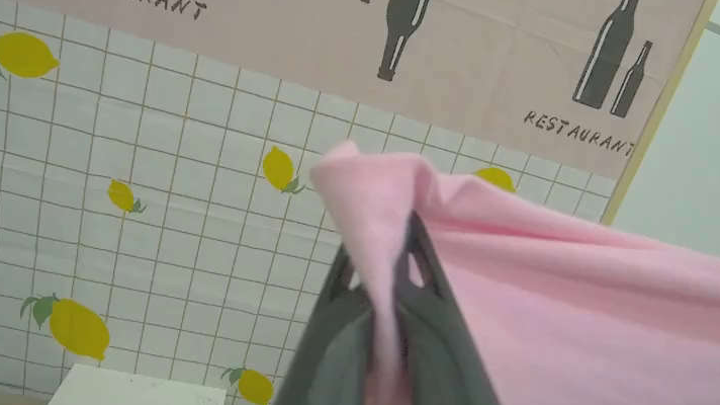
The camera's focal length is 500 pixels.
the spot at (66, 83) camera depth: 55 cm
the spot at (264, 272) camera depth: 67 cm
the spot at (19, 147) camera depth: 57 cm
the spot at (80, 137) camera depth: 58 cm
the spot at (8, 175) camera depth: 59 cm
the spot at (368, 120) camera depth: 61 cm
